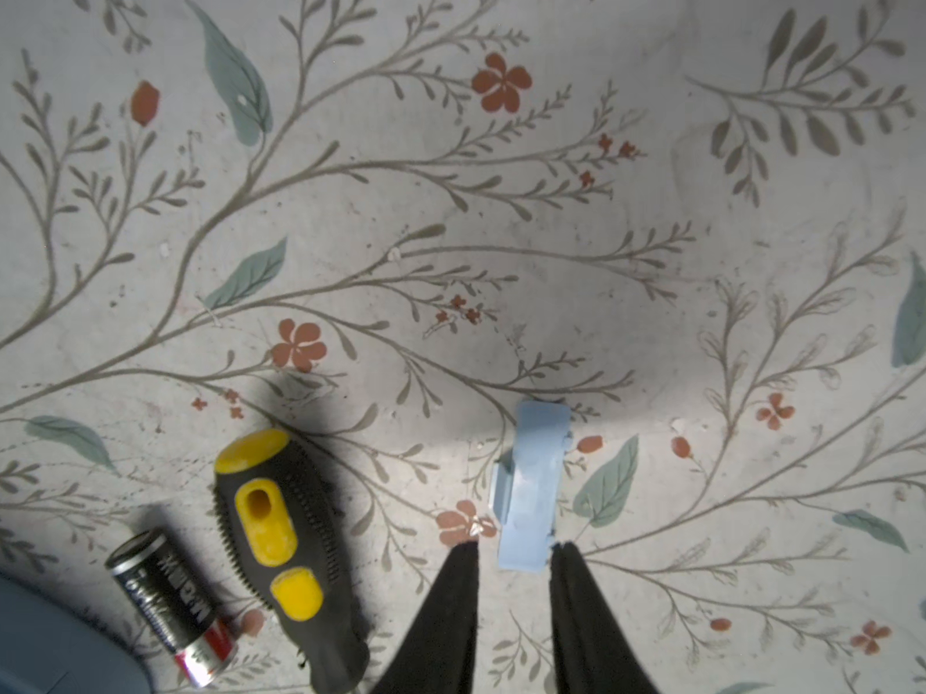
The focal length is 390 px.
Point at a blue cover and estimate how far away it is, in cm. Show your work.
Pixel: (531, 489)
Endpoints: (513, 570), (540, 401)
Size in the image = sqrt((540 - 513)**2 + (570 - 401)**2) = 171 px
True size ~ 5.9 cm
Distance from the camera = focal length * true size / size in the image = 390 * 5.9 / 171 = 13.5 cm
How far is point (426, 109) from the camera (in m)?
0.107
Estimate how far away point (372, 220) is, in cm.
11.2
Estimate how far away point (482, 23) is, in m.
0.103
